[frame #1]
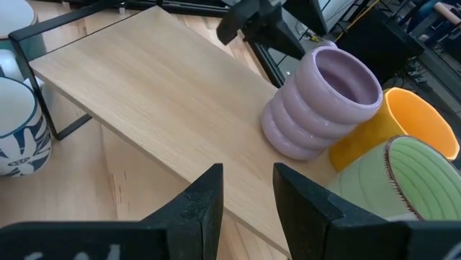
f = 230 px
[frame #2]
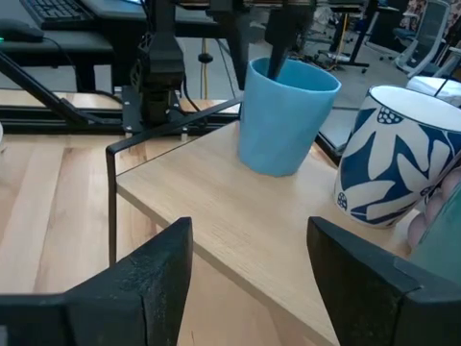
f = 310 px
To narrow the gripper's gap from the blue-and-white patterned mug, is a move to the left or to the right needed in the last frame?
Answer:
Right.
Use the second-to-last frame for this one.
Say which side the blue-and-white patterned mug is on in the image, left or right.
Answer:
Left.
